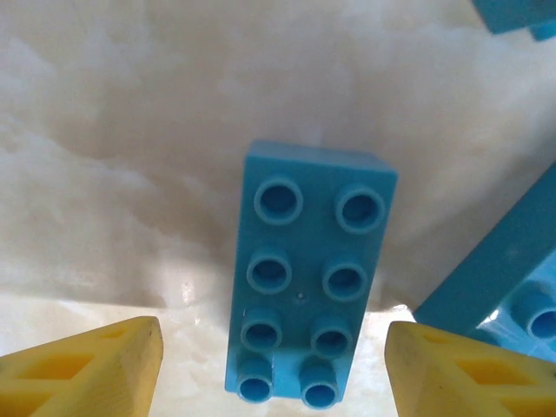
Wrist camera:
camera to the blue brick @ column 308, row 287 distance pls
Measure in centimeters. About 7.7cm.
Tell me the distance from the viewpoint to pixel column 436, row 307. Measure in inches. Looks like 3.8in.
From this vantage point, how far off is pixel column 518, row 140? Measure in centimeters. I'd estimate 8.4cm.
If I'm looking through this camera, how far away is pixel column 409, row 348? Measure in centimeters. About 8.0cm.
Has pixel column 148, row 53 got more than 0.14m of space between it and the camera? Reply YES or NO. NO
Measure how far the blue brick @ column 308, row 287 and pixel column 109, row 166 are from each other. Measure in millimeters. Somewhere around 59mm.
